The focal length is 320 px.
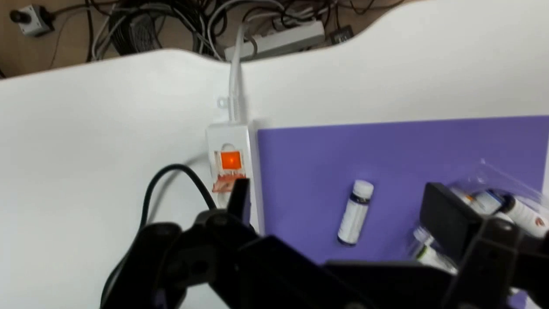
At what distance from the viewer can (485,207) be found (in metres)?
0.36

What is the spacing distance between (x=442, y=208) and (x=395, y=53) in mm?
257

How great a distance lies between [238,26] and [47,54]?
761 mm

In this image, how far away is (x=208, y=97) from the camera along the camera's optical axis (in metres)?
0.38

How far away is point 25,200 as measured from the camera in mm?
438

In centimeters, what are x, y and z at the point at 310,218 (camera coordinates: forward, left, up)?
(40.6, -4.6, -8.2)

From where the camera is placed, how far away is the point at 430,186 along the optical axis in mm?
152

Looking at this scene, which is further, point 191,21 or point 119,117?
point 191,21

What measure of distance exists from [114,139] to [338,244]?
0.31m

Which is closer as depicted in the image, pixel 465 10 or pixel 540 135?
pixel 465 10

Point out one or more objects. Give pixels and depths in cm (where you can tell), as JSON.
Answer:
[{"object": "small white bottle", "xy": [355, 213], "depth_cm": 37.7}, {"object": "thin white cord", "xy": [234, 80]}]

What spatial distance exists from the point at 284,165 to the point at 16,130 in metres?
0.34

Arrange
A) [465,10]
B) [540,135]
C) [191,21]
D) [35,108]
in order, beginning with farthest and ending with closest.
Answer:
[191,21] → [35,108] → [540,135] → [465,10]

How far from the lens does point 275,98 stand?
37.5 cm

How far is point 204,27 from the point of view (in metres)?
1.09

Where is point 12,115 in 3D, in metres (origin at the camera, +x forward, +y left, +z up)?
(0.408, 0.329, 0.050)

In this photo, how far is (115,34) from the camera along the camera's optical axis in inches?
45.77

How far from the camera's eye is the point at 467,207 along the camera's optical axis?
5.09 inches
